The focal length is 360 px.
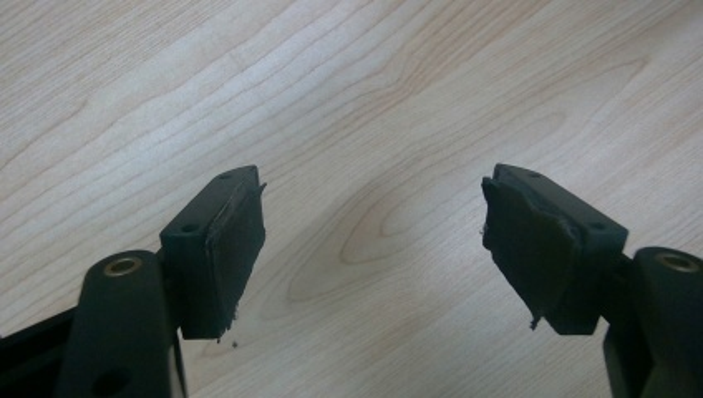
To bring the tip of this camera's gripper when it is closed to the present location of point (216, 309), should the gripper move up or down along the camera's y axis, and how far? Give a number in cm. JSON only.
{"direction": "down", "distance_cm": 2.8}

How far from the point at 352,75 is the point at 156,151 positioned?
0.098 metres

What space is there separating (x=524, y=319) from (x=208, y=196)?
14.8 centimetres

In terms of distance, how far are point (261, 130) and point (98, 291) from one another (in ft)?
0.375

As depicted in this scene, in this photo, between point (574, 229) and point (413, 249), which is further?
point (413, 249)

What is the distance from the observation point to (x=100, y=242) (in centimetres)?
16.3

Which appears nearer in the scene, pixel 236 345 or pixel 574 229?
pixel 574 229

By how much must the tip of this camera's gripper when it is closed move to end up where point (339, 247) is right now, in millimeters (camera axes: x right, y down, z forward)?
(-10, 27, 57)

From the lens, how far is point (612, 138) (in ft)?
0.557

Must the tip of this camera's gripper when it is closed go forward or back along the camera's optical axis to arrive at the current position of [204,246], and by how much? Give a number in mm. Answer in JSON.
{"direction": "back", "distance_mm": 36}

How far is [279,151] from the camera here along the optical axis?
16.7cm

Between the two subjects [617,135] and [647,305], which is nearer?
[647,305]

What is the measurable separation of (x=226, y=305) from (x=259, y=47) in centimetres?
13.3

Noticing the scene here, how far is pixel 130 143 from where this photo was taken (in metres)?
0.166

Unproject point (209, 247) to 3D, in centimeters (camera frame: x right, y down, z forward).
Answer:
(-2.8, 1.0, 7.2)

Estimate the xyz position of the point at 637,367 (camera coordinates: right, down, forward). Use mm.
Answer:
(50, 29, 63)

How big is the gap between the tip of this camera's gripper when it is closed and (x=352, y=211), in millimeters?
59

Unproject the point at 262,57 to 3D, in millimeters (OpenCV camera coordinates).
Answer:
(-42, -67, 170)

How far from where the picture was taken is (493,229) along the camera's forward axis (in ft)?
0.349

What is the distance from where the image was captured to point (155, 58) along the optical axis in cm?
16.9

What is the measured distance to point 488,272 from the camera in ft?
0.541

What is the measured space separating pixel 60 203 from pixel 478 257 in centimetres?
19.4

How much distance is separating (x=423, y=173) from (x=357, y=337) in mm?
81

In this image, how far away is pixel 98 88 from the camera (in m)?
0.167

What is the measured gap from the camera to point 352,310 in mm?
163
